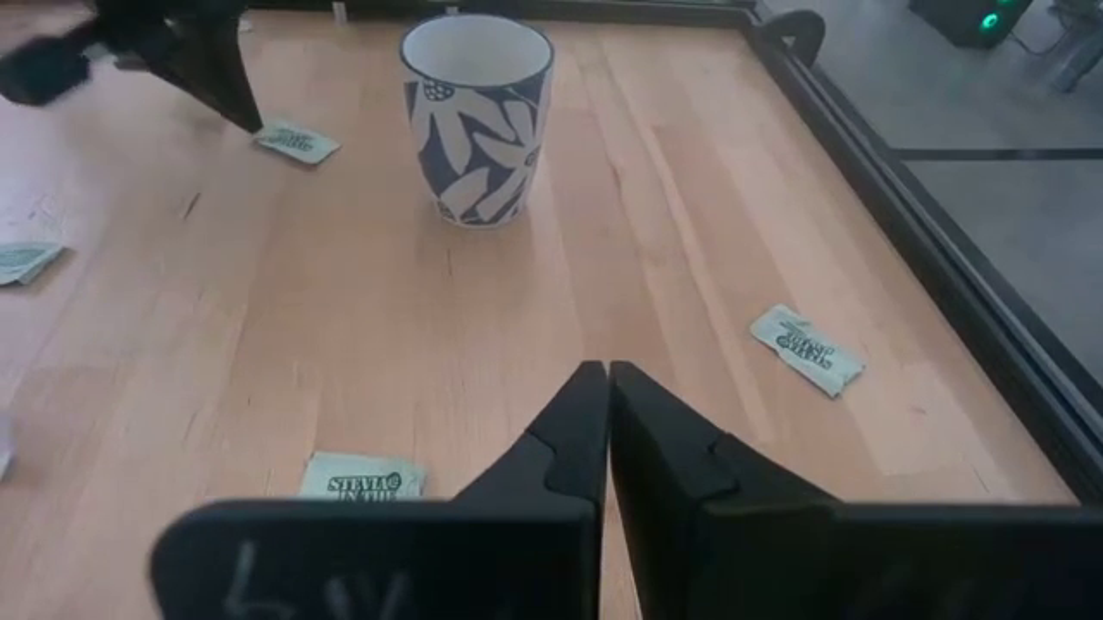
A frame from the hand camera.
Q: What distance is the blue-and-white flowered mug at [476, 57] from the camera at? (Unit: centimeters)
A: 33.7 centimeters
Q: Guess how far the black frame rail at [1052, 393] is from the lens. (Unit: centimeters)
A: 30.9 centimeters
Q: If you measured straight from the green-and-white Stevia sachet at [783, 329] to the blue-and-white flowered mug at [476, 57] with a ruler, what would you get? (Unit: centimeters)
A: 25.0 centimeters
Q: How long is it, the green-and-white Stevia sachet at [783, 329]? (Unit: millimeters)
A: 61 millimeters
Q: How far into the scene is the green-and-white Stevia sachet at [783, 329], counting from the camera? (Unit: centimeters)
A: 34.1 centimeters
